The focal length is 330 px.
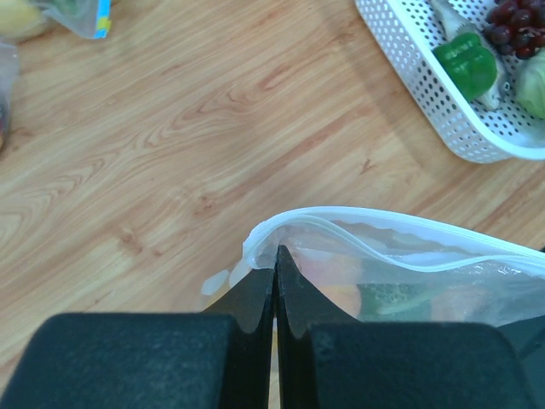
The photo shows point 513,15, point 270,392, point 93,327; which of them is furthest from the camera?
point 513,15

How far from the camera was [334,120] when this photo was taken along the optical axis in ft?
1.343

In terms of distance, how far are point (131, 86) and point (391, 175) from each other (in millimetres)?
331

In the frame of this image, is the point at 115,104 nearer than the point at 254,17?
Yes

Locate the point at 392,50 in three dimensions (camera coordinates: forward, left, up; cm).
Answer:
(40.4, -14.0, 19.2)

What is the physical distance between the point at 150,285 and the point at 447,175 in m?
0.367

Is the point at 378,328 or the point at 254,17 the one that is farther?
the point at 254,17

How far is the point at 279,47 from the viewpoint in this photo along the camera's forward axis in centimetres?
42.8

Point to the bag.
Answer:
(409, 263)

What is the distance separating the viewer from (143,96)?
397 millimetres

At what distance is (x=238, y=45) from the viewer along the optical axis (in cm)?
42.4

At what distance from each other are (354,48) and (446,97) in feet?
0.482

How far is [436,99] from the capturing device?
37.1cm

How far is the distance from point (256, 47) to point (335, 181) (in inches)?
7.96

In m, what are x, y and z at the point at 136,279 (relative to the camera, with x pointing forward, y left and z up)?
(0.348, 0.149, -0.077)

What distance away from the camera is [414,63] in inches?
14.80

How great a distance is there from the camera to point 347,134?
407 mm

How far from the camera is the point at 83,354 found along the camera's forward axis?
30mm
